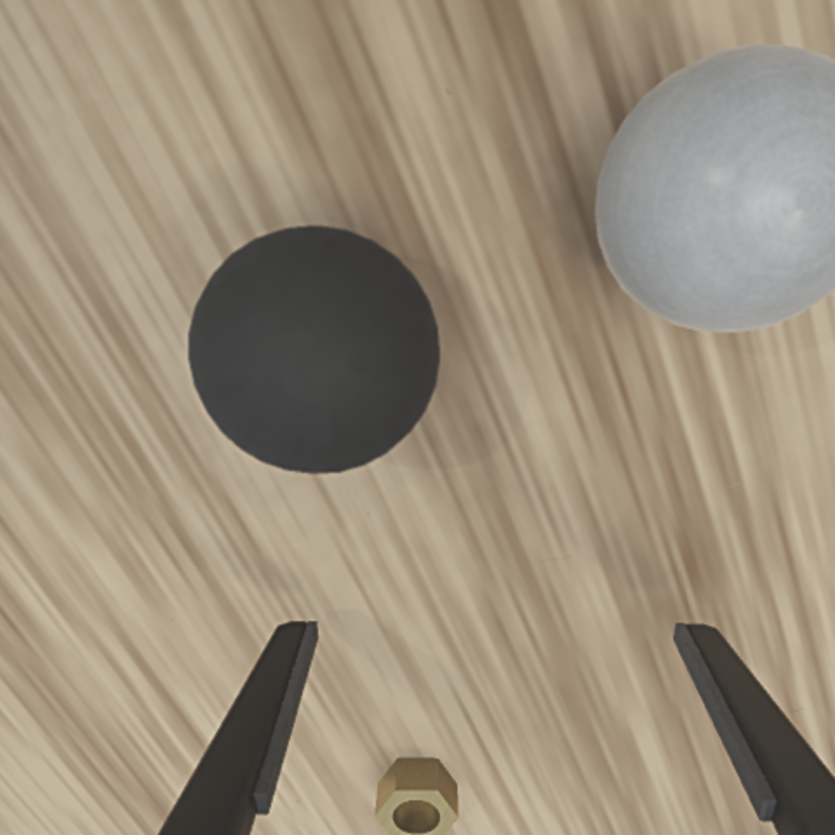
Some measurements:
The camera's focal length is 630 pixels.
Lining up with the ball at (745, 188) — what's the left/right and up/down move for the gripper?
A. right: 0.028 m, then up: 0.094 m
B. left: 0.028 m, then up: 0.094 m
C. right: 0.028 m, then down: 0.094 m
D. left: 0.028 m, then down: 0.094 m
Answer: A
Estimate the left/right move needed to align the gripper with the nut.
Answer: left: 0.018 m
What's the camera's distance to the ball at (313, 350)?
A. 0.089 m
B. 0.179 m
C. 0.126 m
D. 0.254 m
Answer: A
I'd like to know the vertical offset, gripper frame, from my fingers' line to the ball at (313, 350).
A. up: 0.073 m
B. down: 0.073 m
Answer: A
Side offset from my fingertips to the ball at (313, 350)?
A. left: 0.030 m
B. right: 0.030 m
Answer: A
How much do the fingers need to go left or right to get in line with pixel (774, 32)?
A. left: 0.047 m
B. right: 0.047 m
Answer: B
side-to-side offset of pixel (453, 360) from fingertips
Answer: left: 0.010 m
